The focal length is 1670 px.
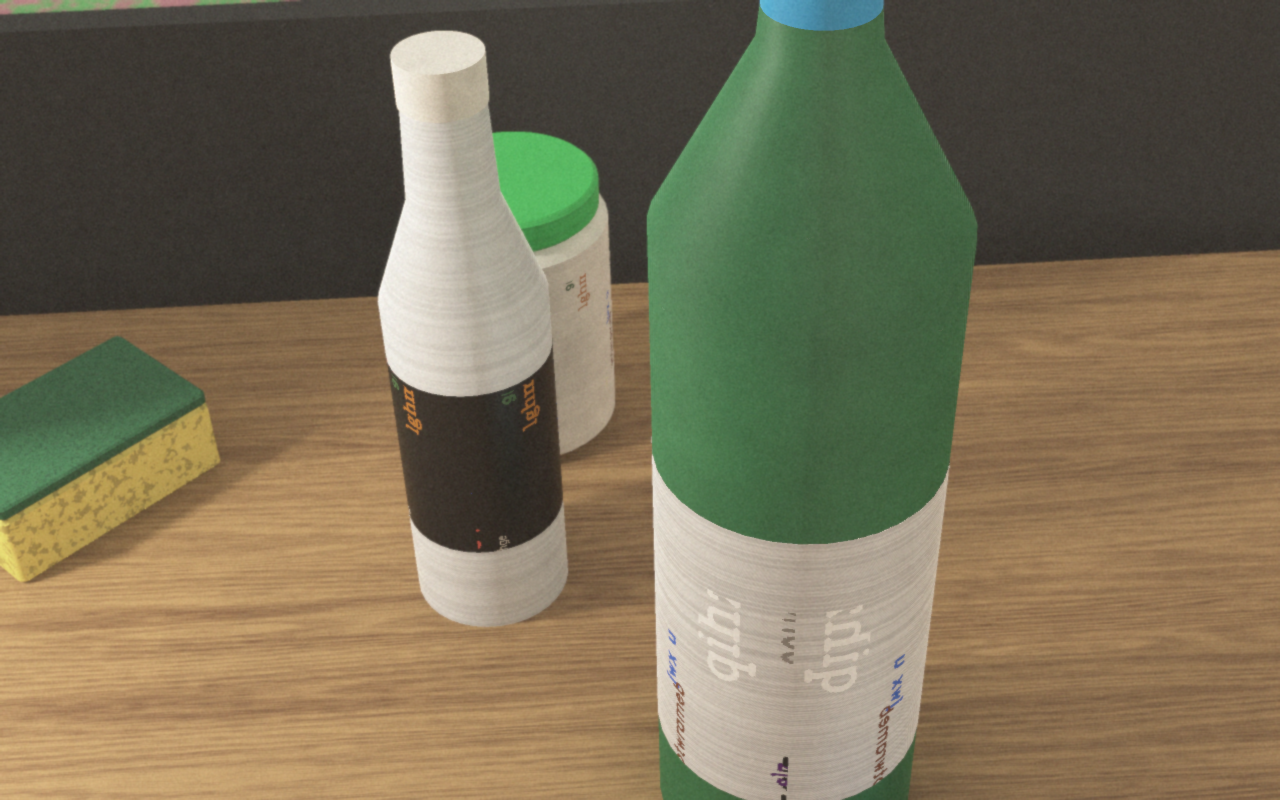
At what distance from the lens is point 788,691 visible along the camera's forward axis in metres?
0.500

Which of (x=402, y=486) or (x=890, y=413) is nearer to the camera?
(x=890, y=413)

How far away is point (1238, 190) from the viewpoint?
88.4 cm

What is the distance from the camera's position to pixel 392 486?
0.719 metres

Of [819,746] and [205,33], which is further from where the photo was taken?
[205,33]

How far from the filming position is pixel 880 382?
0.430m

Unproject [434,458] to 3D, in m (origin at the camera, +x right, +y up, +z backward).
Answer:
(-0.074, -0.021, -0.603)

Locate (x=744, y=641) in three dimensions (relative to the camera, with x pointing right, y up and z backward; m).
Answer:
(0.031, -0.071, -0.491)

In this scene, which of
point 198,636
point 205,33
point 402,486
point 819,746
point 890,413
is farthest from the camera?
point 205,33

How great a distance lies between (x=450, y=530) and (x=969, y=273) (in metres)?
0.257

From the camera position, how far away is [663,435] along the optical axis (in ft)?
1.550

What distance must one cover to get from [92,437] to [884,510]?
368 millimetres

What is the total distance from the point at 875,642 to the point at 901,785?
0.290ft

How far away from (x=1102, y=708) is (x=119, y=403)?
41.3cm

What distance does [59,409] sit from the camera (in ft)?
2.297

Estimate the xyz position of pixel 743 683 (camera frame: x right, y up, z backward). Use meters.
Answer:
(0.031, -0.085, -0.503)

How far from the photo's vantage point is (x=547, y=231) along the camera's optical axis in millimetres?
657

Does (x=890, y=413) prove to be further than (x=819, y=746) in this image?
No

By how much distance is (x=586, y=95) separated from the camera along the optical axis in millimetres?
826

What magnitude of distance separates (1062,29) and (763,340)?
465 mm

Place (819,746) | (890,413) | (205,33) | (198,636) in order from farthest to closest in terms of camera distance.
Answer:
(205,33)
(198,636)
(819,746)
(890,413)

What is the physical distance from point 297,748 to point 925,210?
1.060 ft

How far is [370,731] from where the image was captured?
61.3 centimetres
